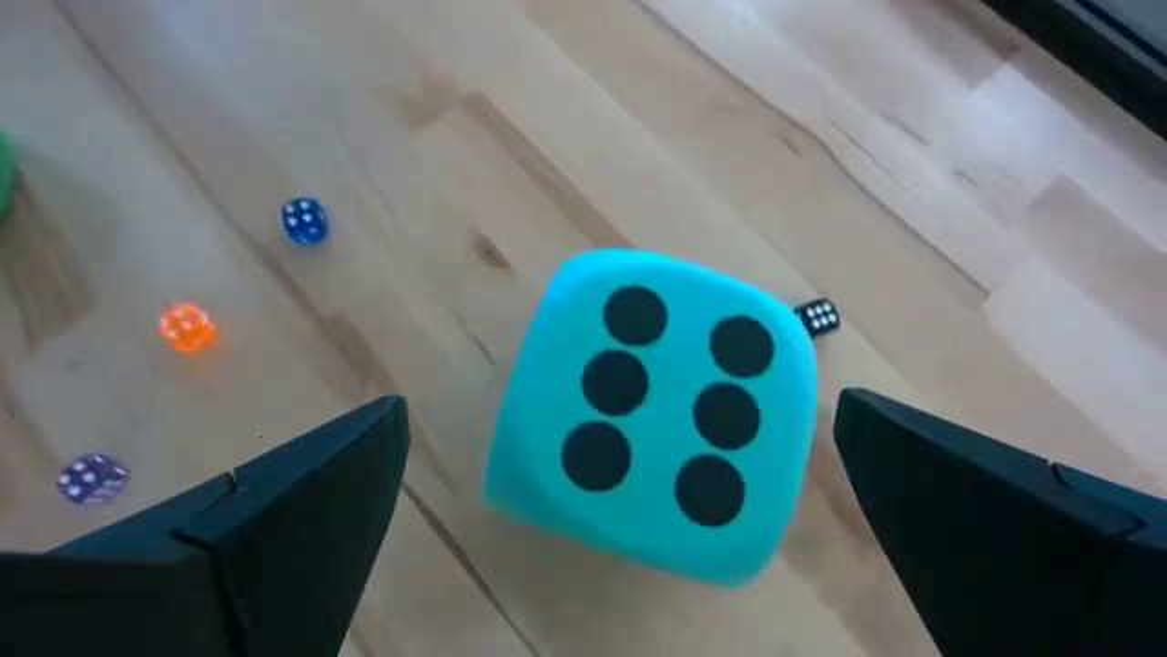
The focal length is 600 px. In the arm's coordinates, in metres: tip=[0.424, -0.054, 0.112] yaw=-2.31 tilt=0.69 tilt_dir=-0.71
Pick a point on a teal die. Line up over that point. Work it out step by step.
Teal die: at (651, 415)
Spot straight below the gripper: (627, 453)
Error right in the image ~ 0.007 m
Error up in the image ~ 0.009 m
Image right, in the arm's axes = (cos(yaw), sin(yaw)) = (cos(-2.31), sin(-2.31)) = (-0.674, -0.739)
Image up, in the arm's axes = (-sin(yaw), cos(yaw)) = (0.739, -0.674)
Move = error right * image right + error up * image up = 0.007 * (-0.674, -0.739) + 0.009 * (0.739, -0.674) = (0.002, -0.011) m
Goal = tip + move = (0.424, -0.054) + (0.002, -0.011) = (0.426, -0.065) m
Length of the move = sqrt(0.002**2 + (-0.011)**2) = 0.011 m
Lined up before the move (within 0.02 m)? 0.011 < 0.02, so yes
